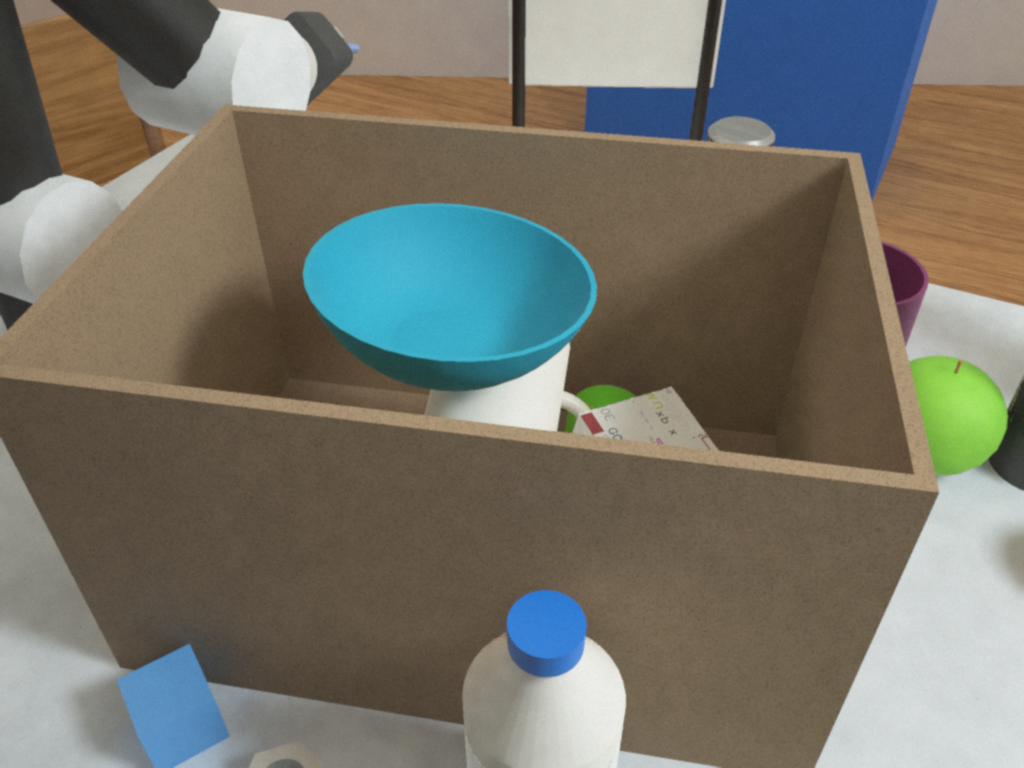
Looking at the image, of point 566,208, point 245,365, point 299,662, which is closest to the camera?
point 299,662

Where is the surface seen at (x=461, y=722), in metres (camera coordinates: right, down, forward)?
(-0.027, 0.182, 0.491)

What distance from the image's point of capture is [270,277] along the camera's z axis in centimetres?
64.1

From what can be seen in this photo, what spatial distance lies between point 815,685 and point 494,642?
0.149 m

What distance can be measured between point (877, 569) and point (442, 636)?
0.659 feet

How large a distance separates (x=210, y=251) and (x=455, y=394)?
182 millimetres

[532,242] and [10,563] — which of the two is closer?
[532,242]

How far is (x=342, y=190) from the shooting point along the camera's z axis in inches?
22.99

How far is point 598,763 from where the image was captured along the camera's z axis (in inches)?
14.31

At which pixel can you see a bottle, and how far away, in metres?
[543, 692], 0.348 metres

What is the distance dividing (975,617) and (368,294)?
0.404 metres

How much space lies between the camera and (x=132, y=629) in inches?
19.21

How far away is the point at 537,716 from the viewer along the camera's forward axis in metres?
0.350

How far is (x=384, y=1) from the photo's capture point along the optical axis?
3.290 m

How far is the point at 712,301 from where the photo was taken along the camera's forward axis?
0.590 metres

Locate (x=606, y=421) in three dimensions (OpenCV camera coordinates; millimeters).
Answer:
(55, 22, 528)

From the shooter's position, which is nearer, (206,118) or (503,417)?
(503,417)

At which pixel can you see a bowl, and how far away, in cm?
(449, 293), 53.3 cm

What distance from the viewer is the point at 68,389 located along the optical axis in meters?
0.370
